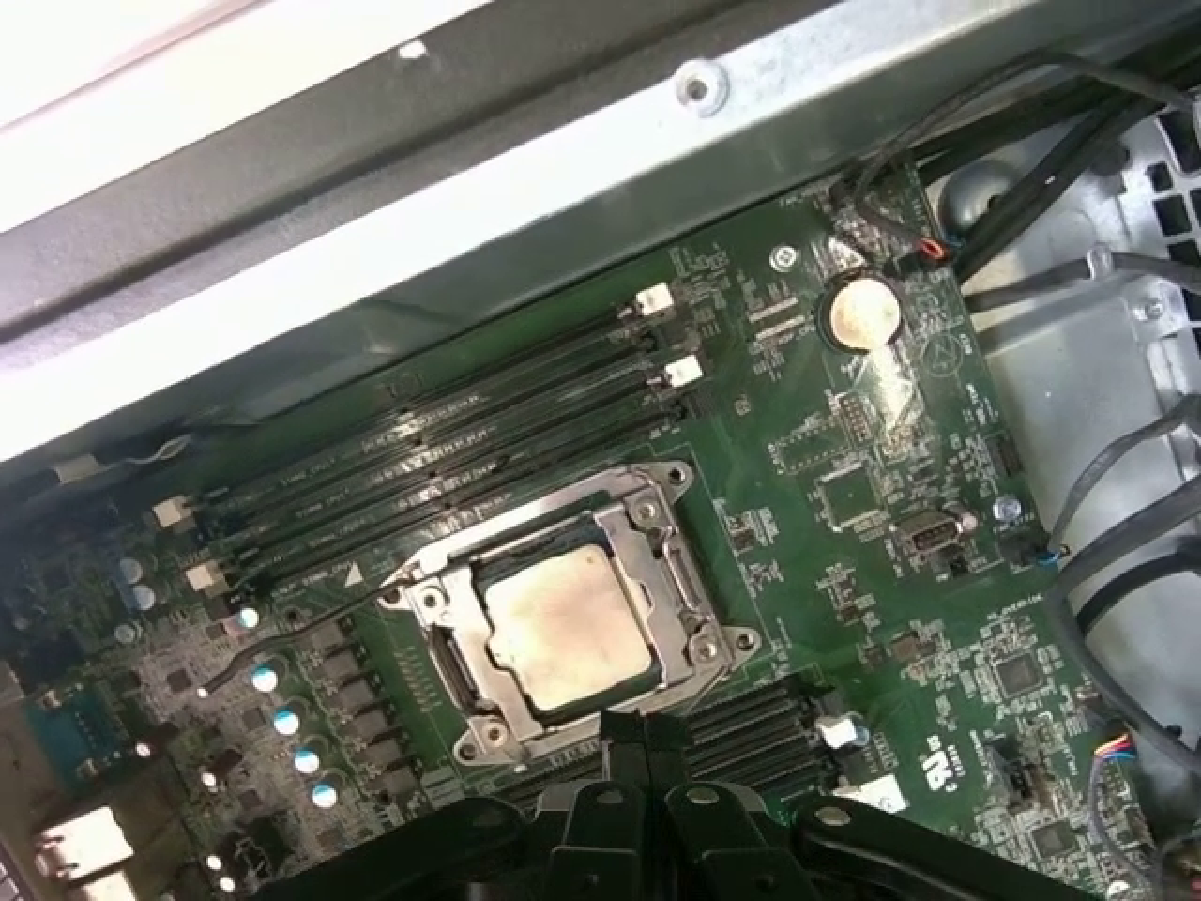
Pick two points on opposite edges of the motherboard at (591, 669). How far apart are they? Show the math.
True span: about 28.9 cm
Opposite edges: (166, 821), (1035, 511)
Span in the image = sqrt((1035 - 166)^2 + (821 - 511)^2) = 923 px
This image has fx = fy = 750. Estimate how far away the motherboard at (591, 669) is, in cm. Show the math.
Distance = focal length * true span / span in the image = 750 * 28.9 / 923 = 23.5 cm
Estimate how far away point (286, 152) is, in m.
0.067
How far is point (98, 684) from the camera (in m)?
0.236
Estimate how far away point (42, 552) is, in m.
0.231
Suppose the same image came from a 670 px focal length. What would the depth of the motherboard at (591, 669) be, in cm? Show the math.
Distance = focal length * true span / span in the image = 670 * 28.9 / 923 = 21.0 cm
